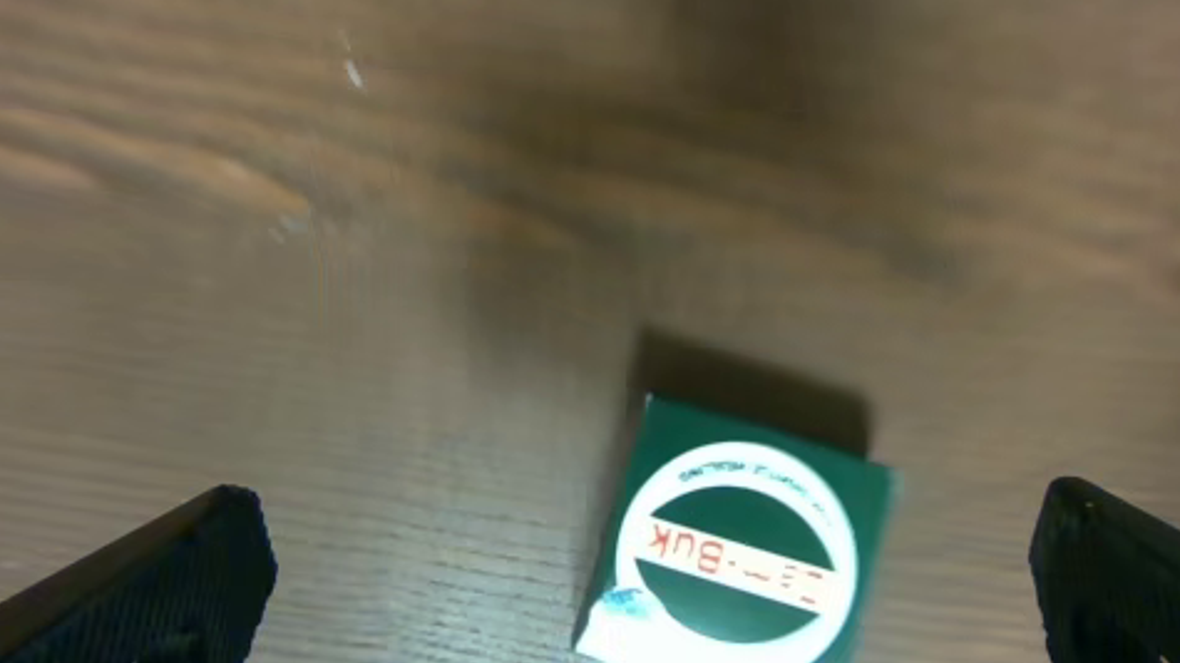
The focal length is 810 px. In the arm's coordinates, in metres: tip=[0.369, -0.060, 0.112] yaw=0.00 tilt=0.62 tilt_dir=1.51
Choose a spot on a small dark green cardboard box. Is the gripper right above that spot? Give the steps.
Small dark green cardboard box: pixel (729, 594)
Going straight down, the gripper lands at: (607, 438)
Gap right in the picture ≈ 0.028 m
Gap up in the picture ≈ -0.033 m
Picture right, in the arm's axes = (cos(yaw), sin(yaw)) = (cos(0.00), sin(0.00)) = (1.000, 0.000)
Picture up, in the arm's axes = (-sin(yaw), cos(yaw)) = (0.000, 1.000)
Move = gap right · picture right + gap up · picture up = 0.028 · (1.000, 0.000) + (-0.033) · (0.000, 1.000) = (0.028, -0.033) m
New position = tip + move = (0.369, -0.060) + (0.028, -0.033) = (0.397, -0.093) m
Distance to move = √(0.028² + (-0.033)²) = 0.043 m
Lined up (within 0.02 m)? 0.043 ≥ 0.02, so no
